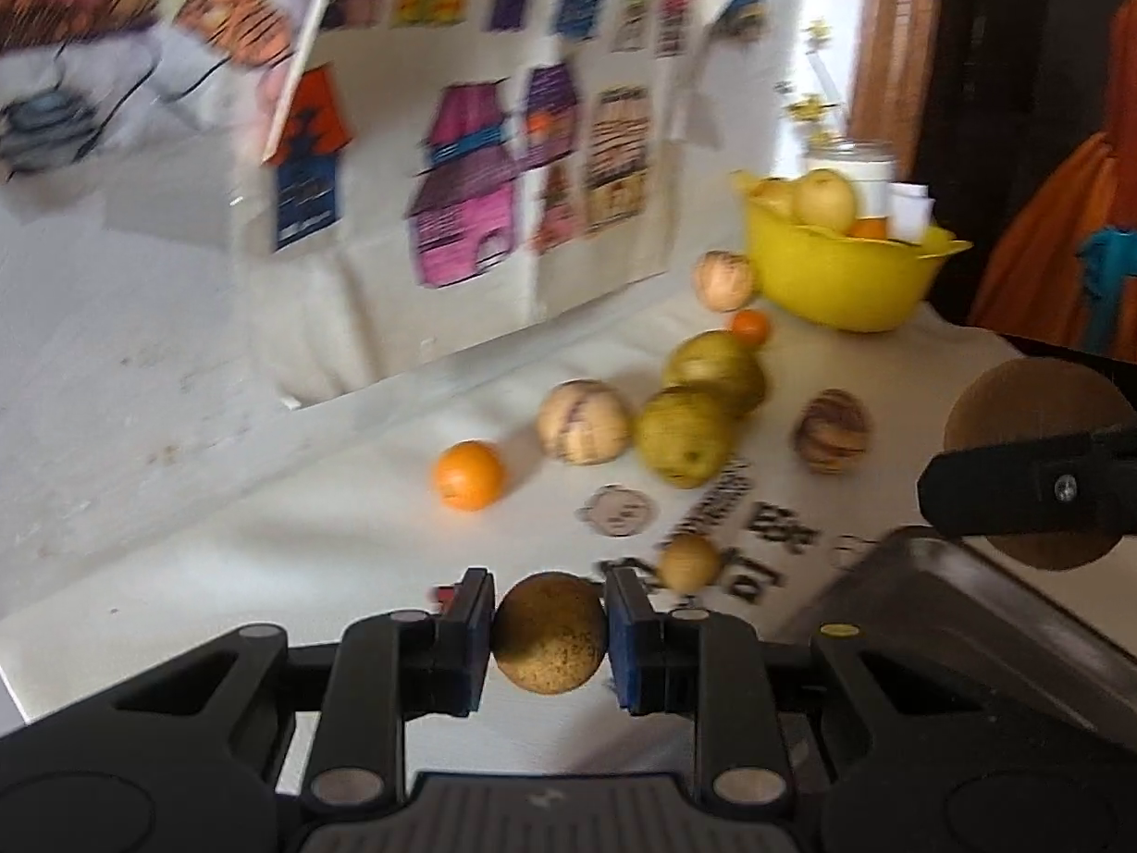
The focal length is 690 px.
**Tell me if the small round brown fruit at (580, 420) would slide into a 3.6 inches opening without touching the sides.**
Yep.

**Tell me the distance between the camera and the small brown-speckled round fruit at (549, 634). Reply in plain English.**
I'd estimate 5.0 inches.

